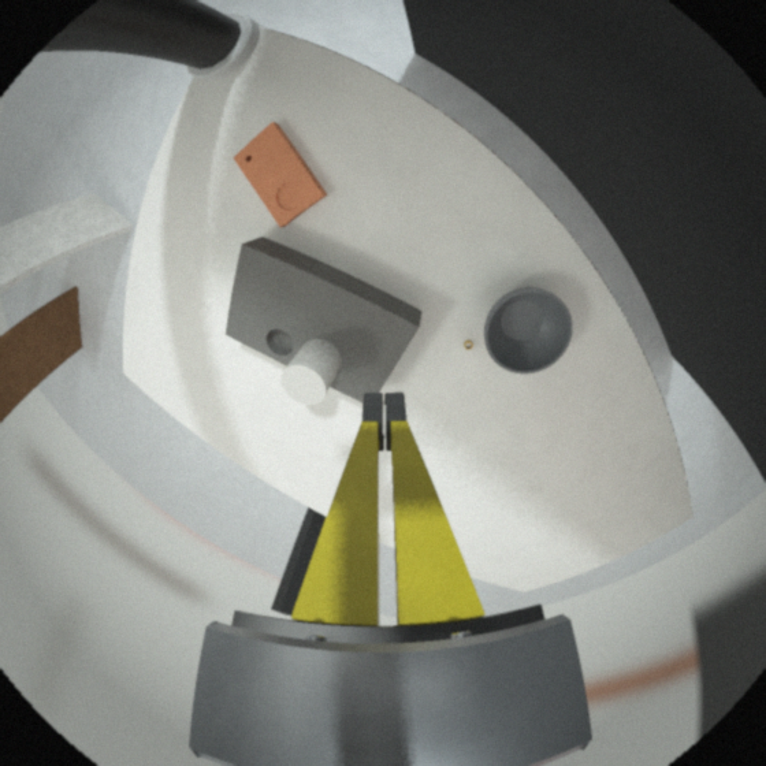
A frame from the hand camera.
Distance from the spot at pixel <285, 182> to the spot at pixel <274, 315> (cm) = 13.7
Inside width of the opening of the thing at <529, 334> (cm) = 8.5
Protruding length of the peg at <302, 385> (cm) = 5.0
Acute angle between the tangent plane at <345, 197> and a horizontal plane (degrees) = 0
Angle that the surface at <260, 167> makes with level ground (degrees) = 0
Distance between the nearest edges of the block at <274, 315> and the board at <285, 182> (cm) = 2.0
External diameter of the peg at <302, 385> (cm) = 4.6
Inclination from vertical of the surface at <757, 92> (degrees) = 0
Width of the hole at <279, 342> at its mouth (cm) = 3.3
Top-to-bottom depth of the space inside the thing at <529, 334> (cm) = 3.1
